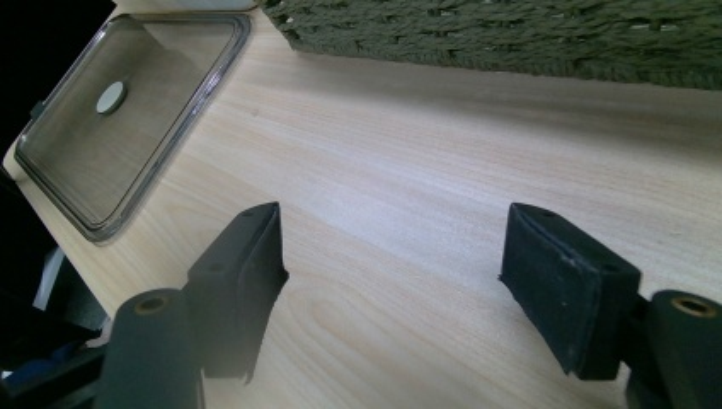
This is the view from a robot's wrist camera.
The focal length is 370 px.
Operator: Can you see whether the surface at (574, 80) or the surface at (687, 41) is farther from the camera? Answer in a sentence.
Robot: That's the surface at (574, 80).
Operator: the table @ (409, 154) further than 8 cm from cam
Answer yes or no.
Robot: Yes
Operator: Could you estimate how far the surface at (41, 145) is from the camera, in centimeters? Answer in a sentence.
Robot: It's 38.9 cm away.
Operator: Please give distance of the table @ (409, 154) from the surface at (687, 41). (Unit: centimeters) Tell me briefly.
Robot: Just about 9.6 cm.
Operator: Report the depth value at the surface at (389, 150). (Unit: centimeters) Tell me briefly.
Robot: Maybe 17.1 cm.
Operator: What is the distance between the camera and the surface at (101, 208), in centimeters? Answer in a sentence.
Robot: The depth is 27.2 cm.
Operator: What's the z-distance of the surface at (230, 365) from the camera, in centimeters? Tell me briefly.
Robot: Approximately 7.3 cm.
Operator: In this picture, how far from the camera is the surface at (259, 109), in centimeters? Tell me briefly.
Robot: 23.2 cm.
